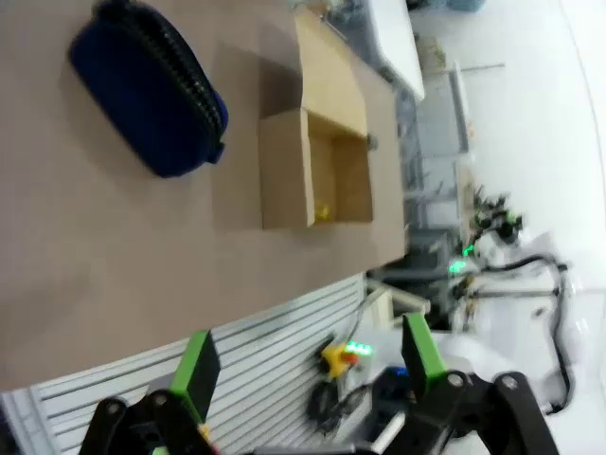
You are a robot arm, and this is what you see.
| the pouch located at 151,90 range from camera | 28.6 cm. |
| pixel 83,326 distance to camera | 29.3 cm. |
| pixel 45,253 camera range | 26.4 cm. |
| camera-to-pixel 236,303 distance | 48.1 cm. |
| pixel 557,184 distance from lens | 323.4 cm. |
